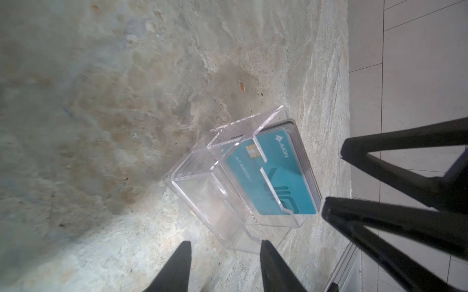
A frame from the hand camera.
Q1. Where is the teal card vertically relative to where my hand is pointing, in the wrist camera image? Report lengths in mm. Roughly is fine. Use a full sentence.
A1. The TCP, moving up or down in the tool frame to center on the teal card, needs to go 24 millimeters up.

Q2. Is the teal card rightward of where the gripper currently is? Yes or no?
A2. Yes

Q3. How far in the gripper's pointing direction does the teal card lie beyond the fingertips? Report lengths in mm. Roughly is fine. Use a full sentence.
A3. The approach-axis offset between the TCP and the teal card is 41 millimeters.

